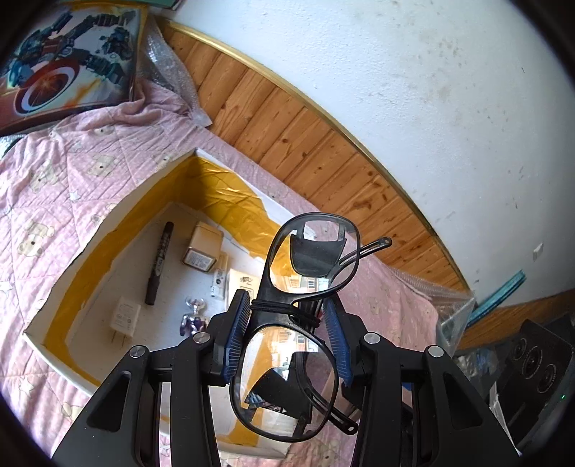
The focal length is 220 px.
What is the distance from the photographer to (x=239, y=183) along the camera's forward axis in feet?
0.998

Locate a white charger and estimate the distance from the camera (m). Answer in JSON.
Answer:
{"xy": [124, 318], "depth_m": 0.187}

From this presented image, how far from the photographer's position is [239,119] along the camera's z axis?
0.530m

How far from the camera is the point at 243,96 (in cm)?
48.6

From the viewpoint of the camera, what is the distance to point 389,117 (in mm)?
465

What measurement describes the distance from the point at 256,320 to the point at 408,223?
2.276 feet

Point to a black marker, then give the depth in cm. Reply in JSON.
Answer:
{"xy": [158, 262], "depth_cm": 26.0}

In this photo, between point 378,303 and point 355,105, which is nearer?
point 355,105

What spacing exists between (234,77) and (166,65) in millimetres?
190

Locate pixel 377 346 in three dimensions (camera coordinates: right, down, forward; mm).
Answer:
(34, 40, 70)

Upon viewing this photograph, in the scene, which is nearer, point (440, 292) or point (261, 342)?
point (261, 342)

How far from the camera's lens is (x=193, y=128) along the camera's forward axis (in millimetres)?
492

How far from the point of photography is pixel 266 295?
11.6 centimetres

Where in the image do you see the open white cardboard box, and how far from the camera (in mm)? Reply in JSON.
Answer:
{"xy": [119, 211], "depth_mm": 167}

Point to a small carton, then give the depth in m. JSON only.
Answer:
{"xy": [201, 244], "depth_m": 0.287}

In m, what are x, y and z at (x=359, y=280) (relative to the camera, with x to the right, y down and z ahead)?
(0.210, 0.118, 0.589)

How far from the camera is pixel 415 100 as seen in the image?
1.365 ft

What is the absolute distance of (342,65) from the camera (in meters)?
0.403

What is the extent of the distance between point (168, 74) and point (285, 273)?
59.7 centimetres

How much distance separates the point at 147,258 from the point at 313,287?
9.96 inches

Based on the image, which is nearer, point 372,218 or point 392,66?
point 392,66
